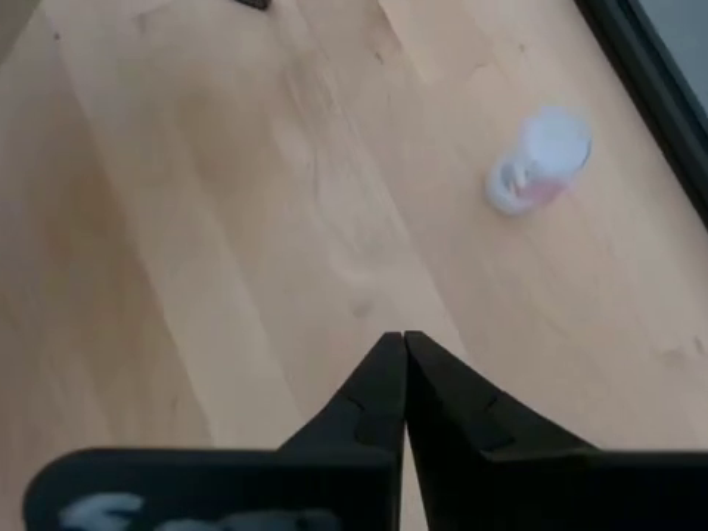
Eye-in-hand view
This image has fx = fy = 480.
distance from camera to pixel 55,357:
25.0 cm
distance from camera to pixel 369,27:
29.0 cm
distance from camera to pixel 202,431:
24.6 cm
